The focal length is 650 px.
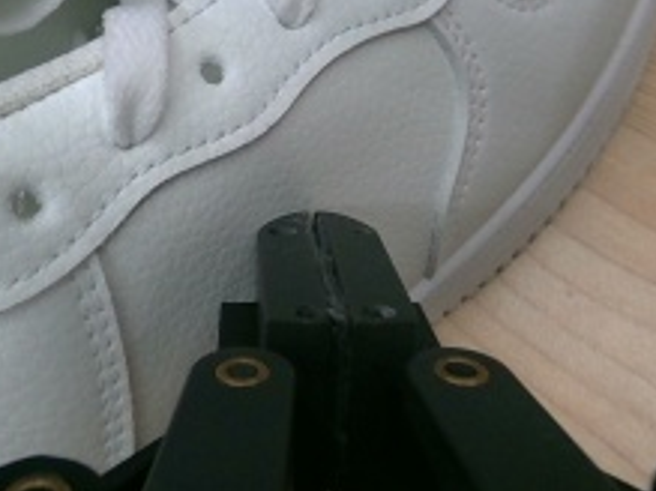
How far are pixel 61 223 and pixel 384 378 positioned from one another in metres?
0.046

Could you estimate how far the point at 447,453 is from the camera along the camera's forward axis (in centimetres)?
6.2

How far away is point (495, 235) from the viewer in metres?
0.141

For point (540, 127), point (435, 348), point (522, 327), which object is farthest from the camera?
point (522, 327)

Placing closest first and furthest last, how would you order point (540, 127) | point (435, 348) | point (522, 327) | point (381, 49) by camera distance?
point (435, 348) → point (381, 49) → point (540, 127) → point (522, 327)

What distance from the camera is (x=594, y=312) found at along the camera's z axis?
15.4cm

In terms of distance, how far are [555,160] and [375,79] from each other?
52 millimetres

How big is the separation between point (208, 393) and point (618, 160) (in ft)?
0.429

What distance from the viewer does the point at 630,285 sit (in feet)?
0.505

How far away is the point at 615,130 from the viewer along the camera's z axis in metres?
0.165

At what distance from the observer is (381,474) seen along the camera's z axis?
7.9 cm

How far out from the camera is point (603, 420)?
0.147 m

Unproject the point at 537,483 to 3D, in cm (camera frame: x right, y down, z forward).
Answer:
(1.7, 2.0, 5.7)

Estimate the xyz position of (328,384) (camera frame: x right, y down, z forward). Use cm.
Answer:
(0.0, 1.7, 7.9)

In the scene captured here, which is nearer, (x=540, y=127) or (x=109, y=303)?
(x=109, y=303)

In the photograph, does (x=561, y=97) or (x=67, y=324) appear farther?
(x=561, y=97)

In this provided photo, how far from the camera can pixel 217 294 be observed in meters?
0.095

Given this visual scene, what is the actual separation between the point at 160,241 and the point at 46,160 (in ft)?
0.061

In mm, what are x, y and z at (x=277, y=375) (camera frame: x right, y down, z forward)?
(-6, 14, 71)

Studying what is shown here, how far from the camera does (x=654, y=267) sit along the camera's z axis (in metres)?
0.154

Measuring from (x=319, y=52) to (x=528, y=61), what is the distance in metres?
0.045

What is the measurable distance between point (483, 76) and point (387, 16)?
2.3cm
